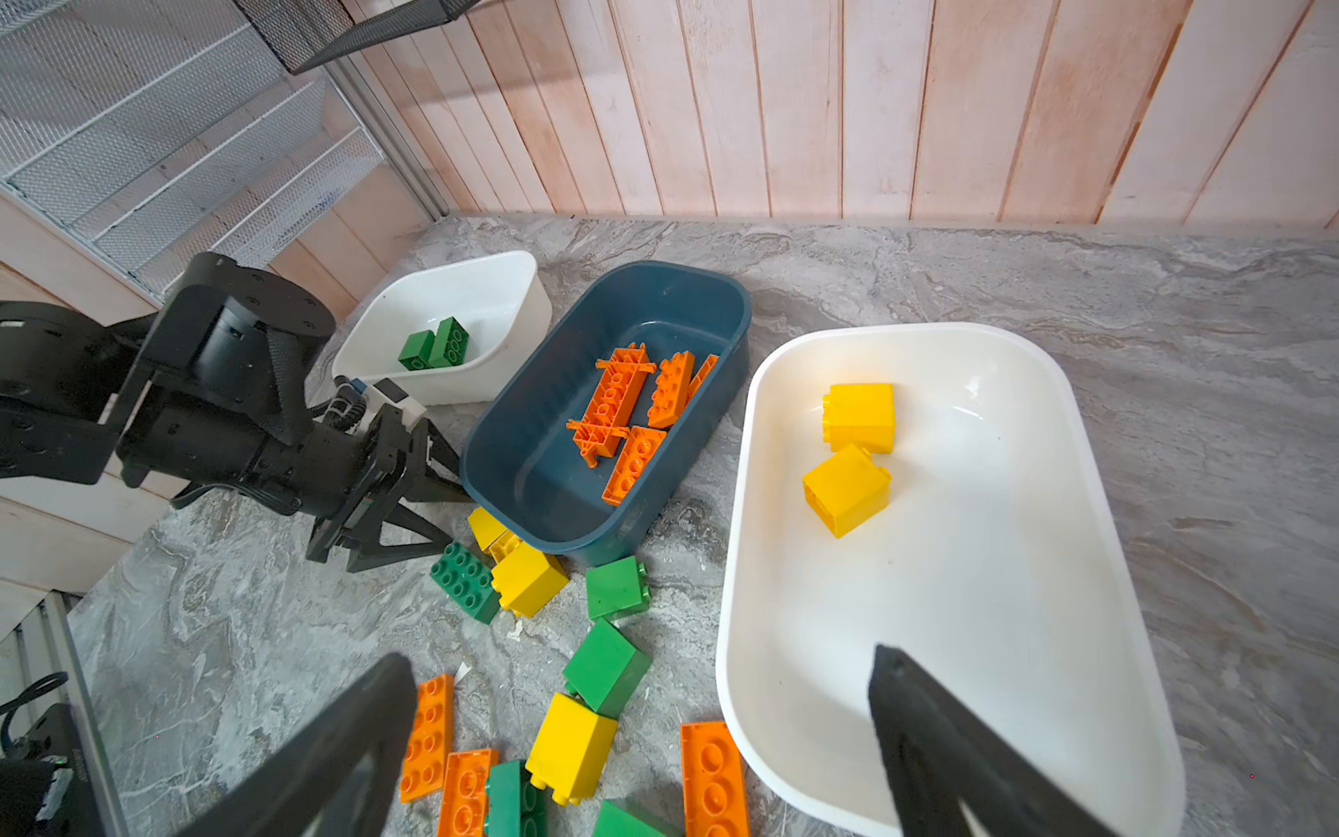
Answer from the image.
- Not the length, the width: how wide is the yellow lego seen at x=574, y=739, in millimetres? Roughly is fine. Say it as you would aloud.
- forty-two millimetres
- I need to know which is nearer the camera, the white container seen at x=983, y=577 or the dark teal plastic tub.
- the white container
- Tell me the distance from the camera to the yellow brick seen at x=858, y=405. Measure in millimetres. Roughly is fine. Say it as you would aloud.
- three hundred twelve millimetres
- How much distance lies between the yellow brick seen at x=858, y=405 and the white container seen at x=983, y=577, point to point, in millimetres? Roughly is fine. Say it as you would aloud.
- one hundred thirteen millimetres
